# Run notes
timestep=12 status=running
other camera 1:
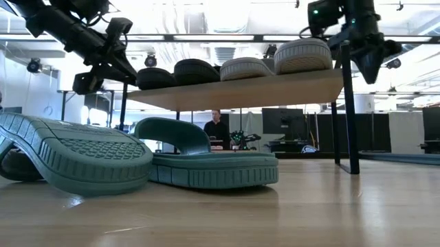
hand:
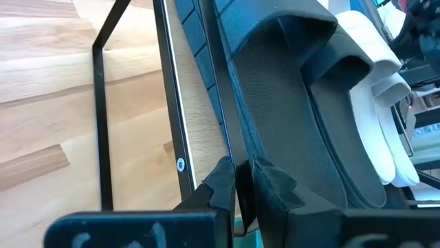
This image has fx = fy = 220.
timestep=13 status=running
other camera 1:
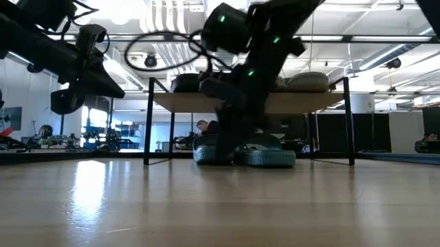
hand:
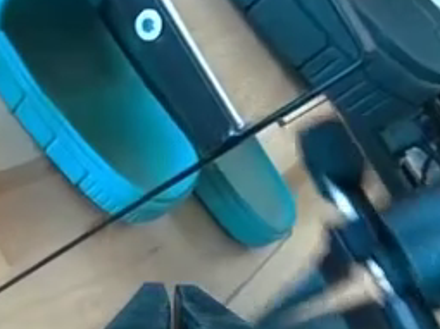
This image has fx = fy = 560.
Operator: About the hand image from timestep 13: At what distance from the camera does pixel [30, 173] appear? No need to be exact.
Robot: 28 cm.
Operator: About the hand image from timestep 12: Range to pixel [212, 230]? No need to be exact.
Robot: The depth is 4 cm.
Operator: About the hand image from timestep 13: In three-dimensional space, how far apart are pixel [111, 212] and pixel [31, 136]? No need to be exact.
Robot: 6 cm or so.
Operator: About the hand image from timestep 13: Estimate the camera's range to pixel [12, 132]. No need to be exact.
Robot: It's roughly 28 cm from the lens.
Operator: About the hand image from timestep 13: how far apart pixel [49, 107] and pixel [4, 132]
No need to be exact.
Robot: Around 3 cm.
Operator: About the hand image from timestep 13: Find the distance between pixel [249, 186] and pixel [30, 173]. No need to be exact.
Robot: roughly 17 cm
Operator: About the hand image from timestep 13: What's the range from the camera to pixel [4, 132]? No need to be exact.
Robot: Pixel [4, 132] sits about 28 cm away.
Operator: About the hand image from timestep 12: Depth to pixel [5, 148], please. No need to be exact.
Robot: 18 cm.
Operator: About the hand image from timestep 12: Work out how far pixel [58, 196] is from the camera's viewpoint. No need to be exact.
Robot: Pixel [58, 196] sits about 19 cm away.
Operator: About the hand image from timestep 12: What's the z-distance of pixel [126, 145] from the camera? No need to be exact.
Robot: It's about 24 cm away.
